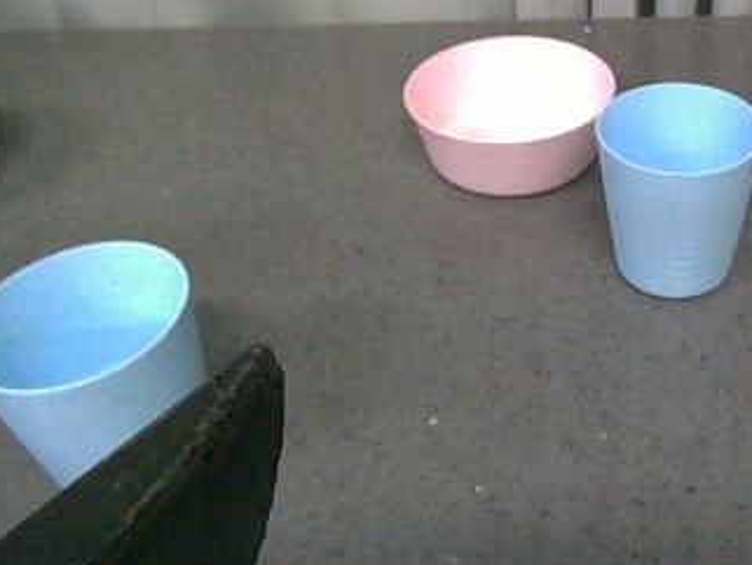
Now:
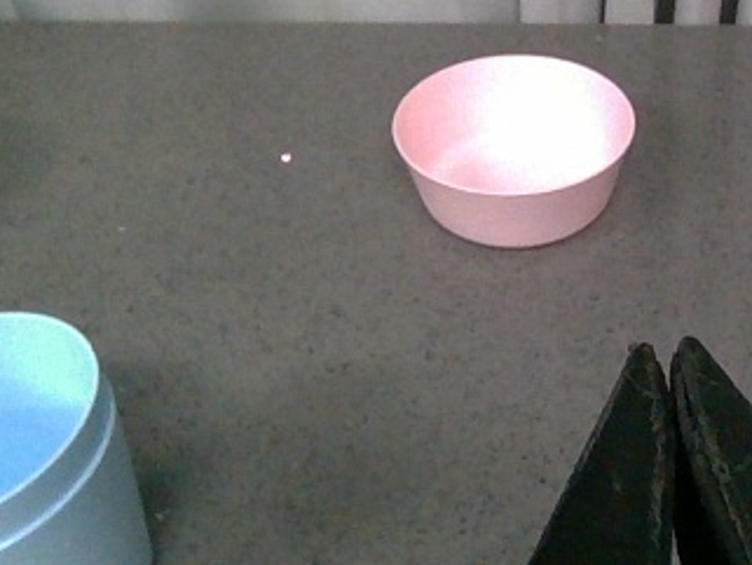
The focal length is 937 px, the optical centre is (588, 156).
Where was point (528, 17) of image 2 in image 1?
[522, 15]
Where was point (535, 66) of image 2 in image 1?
[529, 45]
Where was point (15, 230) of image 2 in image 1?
[74, 196]
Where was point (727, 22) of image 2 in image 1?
[702, 13]
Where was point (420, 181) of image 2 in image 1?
[429, 139]
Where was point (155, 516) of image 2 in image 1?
hidden
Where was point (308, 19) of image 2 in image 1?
[324, 22]
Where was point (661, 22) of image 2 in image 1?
[643, 15]
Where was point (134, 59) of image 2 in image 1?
[170, 58]
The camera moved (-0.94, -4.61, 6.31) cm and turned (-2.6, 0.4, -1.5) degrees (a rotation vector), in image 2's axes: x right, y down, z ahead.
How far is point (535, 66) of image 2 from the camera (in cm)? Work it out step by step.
Match in image 1: (529, 45)
Lens distortion: small
With the camera's turn undone = (529, 45) rotated by (2.6, -0.4, 1.5) degrees = (526, 0)
Shift in y = 0 - 66 = -66 px
Pixels from centre = 0 - 156 = -156 px
Depth = (focal length * move down - pixels from centre * move ahead) / shift = (937 * (-4.61) - (-156) * 6.31) / (-66) = (-4319.57 - (-984.36)) / (-66) = -3335.21 / (-66) = 50.5 cm
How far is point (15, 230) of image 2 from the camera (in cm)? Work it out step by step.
Match in image 1: (74, 196)
Lens distortion: small
With the camera's turn undone = (74, 196) rotated by (2.6, -0.4, 1.5) degrees = (65, 140)
Shift in y = 140 - 230 = -90 px
Pixels from centre = 140 - 156 = -16 px
Depth = (focal length * move down - pixels from centre * move ahead) / shift = (937 * (-4.61) - (-16) * 6.31) / (-90) = (-4319.57 - (-100.96)) / (-90) = -4218.61 / (-90) = 46.9 cm
